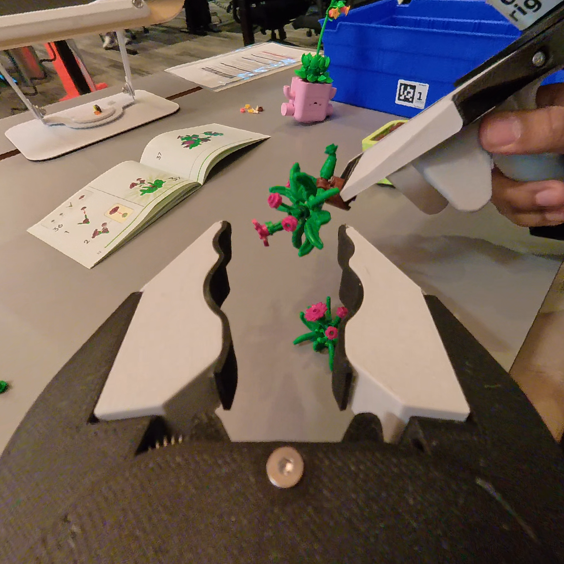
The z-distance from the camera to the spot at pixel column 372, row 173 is 14.8 centimetres.
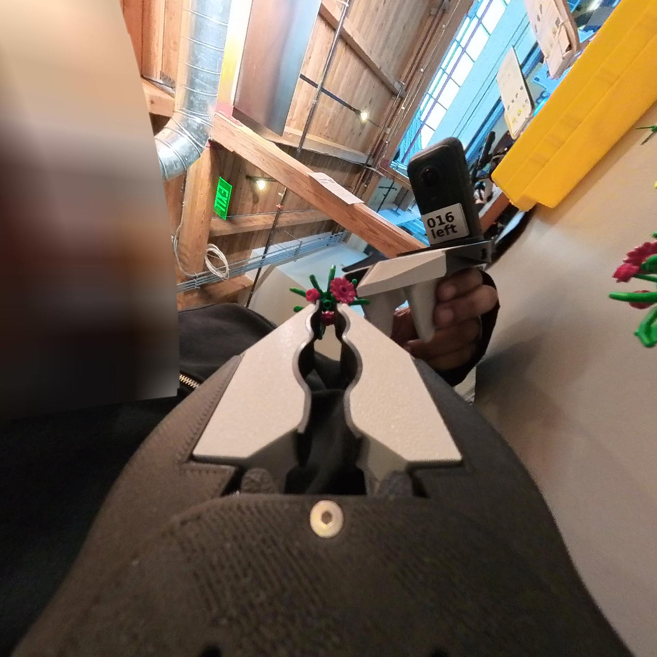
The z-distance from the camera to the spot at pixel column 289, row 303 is 480.0 centimetres.
